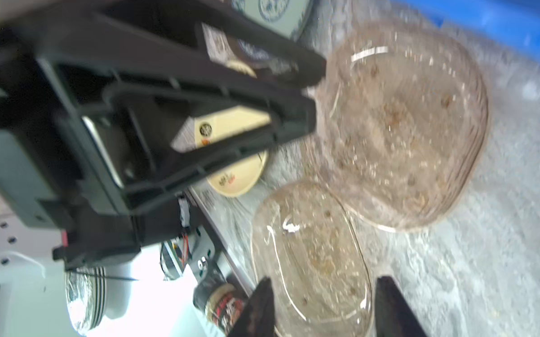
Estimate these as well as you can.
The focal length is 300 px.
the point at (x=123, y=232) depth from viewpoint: 41.4 centimetres
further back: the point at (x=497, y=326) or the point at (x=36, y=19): the point at (x=497, y=326)
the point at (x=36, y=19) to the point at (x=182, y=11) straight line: 5.1 centimetres
